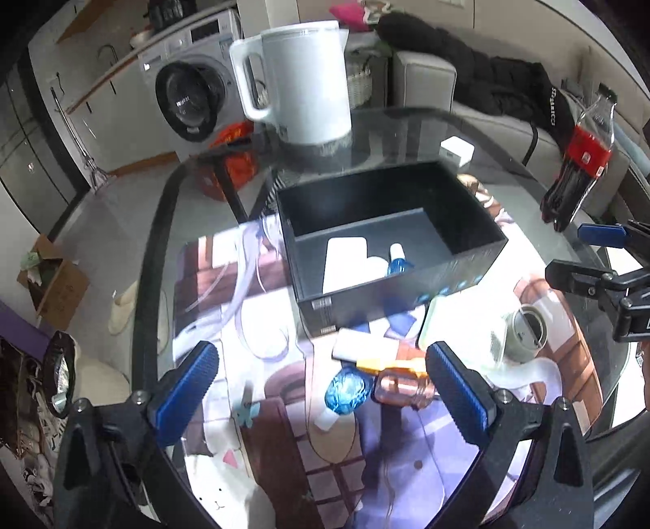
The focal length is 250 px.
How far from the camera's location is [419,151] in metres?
0.367

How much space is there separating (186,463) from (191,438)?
2.9 centimetres

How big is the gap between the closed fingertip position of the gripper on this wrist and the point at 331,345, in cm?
8.2

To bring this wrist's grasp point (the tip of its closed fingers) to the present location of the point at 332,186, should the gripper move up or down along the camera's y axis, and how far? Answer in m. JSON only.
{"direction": "up", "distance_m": 0.114}

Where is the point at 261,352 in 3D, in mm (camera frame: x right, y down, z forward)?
(-55, 73, 209)

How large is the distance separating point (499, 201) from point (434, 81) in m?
0.616

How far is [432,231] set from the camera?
0.261 meters

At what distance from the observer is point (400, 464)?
0.472ft

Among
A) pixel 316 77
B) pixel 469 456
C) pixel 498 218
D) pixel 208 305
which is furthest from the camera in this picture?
pixel 316 77

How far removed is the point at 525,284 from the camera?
212 mm

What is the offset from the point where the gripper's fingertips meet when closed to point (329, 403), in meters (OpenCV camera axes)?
(0.005, 0.065, 0.038)

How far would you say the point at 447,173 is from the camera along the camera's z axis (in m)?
0.216

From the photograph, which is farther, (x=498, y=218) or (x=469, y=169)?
(x=469, y=169)

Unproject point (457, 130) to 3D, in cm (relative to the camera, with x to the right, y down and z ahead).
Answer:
(28.9, -30.0, 41.9)

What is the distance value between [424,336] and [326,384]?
89 mm

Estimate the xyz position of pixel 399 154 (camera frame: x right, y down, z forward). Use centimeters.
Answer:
(12.5, -19.0, 36.5)

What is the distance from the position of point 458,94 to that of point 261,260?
974mm

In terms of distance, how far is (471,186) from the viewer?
0.305 m

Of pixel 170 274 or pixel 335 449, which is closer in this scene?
pixel 335 449

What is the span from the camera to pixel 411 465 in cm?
14.2

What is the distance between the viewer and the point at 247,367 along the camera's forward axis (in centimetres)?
20.2

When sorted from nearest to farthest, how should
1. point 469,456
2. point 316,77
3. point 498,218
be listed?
point 469,456, point 498,218, point 316,77

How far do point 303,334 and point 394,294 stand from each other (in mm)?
88

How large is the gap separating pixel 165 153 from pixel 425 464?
6.438ft

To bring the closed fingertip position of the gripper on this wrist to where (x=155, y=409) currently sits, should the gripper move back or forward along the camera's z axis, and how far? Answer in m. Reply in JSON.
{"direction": "back", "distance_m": 0.076}

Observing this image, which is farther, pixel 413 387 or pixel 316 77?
pixel 316 77

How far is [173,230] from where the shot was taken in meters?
0.331
